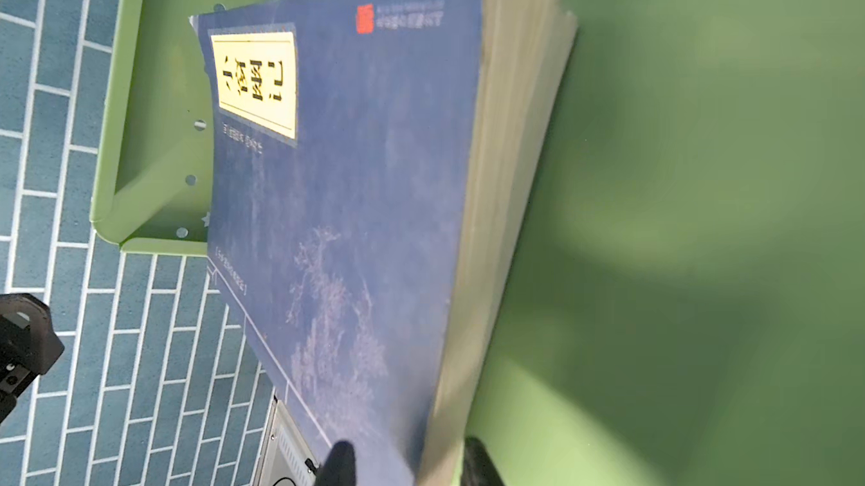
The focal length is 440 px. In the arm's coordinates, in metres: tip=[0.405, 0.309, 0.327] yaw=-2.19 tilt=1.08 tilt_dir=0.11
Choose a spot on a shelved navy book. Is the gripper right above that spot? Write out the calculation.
Shelved navy book: pixel (386, 84)
Spot straight below the gripper: (405, 459)
Gap right in the image ~ 0.015 m, ignoring height (the point only appears left of the landing spot because of the viewpoint)
Gap up in the image ~ 0.073 m
Image right, in the arm's axes = (cos(yaw), sin(yaw)) = (cos(-2.19), sin(-2.19)) = (-0.580, -0.814)
Image up, in the arm's axes = (-sin(yaw), cos(yaw)) = (0.814, -0.580)
Move = gap right * image right + gap up * image up = 0.015 * (-0.580, -0.814) + 0.073 * (0.814, -0.580) = (0.051, -0.055) m
Target = tip + move = (0.405, 0.309) + (0.051, -0.055) = (0.456, 0.254) m
Length of the move = sqrt(0.051**2 + (-0.055)**2) = 0.075 m
Lined up (within 0.02 m)? 0.075 >= 0.02, so no
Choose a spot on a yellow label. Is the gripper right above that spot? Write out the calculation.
Yellow label: pixel (254, 57)
Spot straight below the gripper: (405, 459)
Gap right in the image ~ -0.066 m
Gap up in the image ~ 0.120 m
Image right, in the arm's axes = (cos(yaw), sin(yaw)) = (cos(-2.19), sin(-2.19)) = (-0.580, -0.814)
Image up, in the arm's axes = (-sin(yaw), cos(yaw)) = (0.814, -0.580)
Move = gap right * image right + gap up * image up = -0.066 * (-0.580, -0.814) + 0.120 * (0.814, -0.580) = (0.136, -0.016) m
Target = tip + move = (0.405, 0.309) + (0.136, -0.016) = (0.541, 0.293) m
Length of the move = sqrt(0.136**2 + (-0.016)**2) = 0.137 m
Lined up (within 0.02 m)? 0.137 >= 0.02, so no
